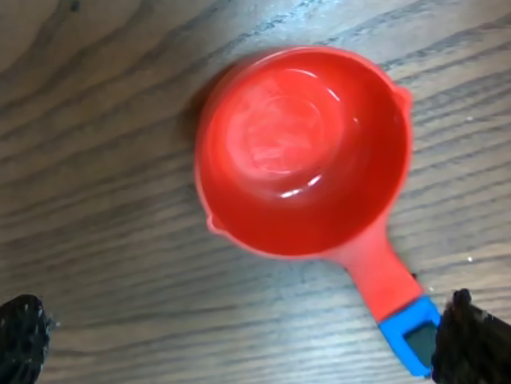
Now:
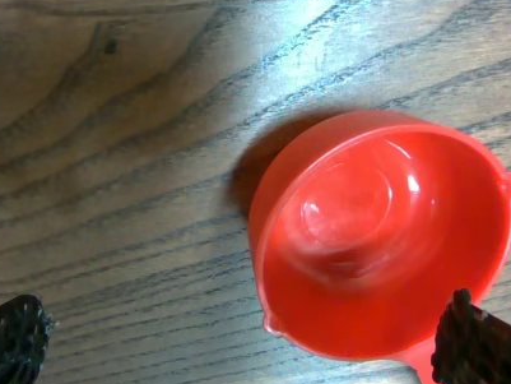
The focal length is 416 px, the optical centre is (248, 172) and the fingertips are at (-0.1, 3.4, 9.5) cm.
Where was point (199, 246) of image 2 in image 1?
[162, 178]
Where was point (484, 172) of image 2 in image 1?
[381, 88]
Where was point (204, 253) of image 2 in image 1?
[166, 184]
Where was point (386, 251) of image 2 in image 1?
[323, 172]
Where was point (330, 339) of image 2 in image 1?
[273, 243]
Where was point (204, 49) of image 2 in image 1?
[154, 5]
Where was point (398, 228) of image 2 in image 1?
[331, 152]
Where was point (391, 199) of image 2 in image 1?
[323, 127]
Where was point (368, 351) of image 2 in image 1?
[306, 250]
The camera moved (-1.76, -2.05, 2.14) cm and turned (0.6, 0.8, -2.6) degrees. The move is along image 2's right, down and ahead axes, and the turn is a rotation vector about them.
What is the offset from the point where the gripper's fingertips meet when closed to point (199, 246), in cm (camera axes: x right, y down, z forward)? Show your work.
In image 1: (162, 178)
Lens distortion: small
Without the rotation = (162, 178) rotated by (-0.6, -0.8, 2.6) degrees = (156, 178)
Parallax in y = 178 − 246 = -68 px
Pixels from centre = 178 − 172 = 6 px
Depth = (focal length × move down − pixels from centre × move ahead) / parallax = (416 × (-2.05) − 6 × 2.14) / (-68) = (-852.8 − 12.84) / (-68) = -865.64 / (-68) = 12.7 cm
Right of the camera = (x − centre x) × depth / focal length = (199 − 248) × 12.7 / 416 = -1.5 cm
Down from the camera = (y − centre y) × depth / focal length = (246 − 172) × 12.7 / 416 = 2.3 cm
From the fingertips = (right, down, depth) − fingertips = (-1.5, 2.3, 12.7) − (-0.1, 3.4, 9.5) = (-1.4, -1.1, 3.2) cm
If I closed now, would that point be between the fingertips? no
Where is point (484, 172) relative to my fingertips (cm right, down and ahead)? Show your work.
In image 1: (381, 88)
Lens distortion: small
Without the rotation = (381, 88) rotated by (-0.6, -0.8, 2.6) degrees = (378, 99)
Parallax in x = 378 − 484 = -106 px
Pixels from centre = 378 − 248 = 130 px
Depth = (focal length × move right − pixels from centre × move ahead) / parallax = (416 × (-1.76) − 130 × 2.14) / (-106) = (-732.16 − 278.2) / (-106) = -1010.36 / (-106) = 9.5 cm
Right of the camera = (x − centre x) × depth / focal length = (484 − 248) × 9.5 / 416 = 5.4 cm
Down from the camera = (y − centre y) × depth / focal length = (172 − 172) × 9.5 / 416 = 0.0 cm
From the fingertips = (right, down, depth) − fingertips = (5.4, 0.0, 9.5) − (-0.1, 3.4, 9.5) = (5.5, -3.4, 0.0) cm
If I closed now, would that point be between the fingertips? no
